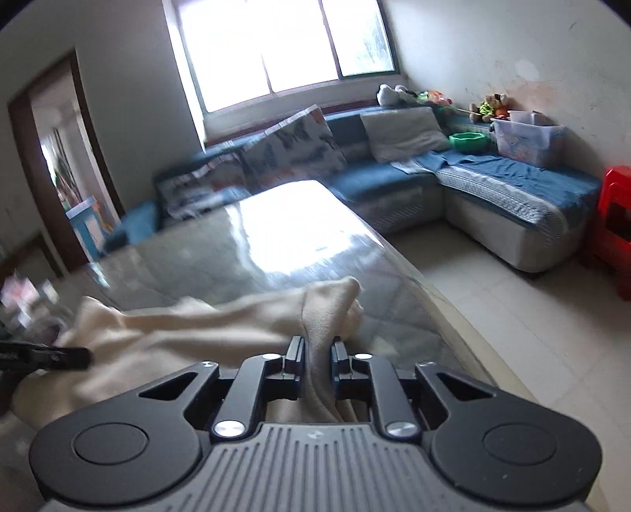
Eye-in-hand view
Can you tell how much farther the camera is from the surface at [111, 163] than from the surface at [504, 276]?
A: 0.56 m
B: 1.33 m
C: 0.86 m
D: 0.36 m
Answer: A: 0.56 m
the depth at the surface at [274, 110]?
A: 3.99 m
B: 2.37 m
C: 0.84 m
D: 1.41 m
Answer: B: 2.37 m
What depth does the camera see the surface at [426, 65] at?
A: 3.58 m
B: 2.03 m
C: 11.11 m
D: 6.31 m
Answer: B: 2.03 m
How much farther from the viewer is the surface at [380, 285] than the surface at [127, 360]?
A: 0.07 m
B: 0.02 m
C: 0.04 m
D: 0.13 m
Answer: A: 0.07 m
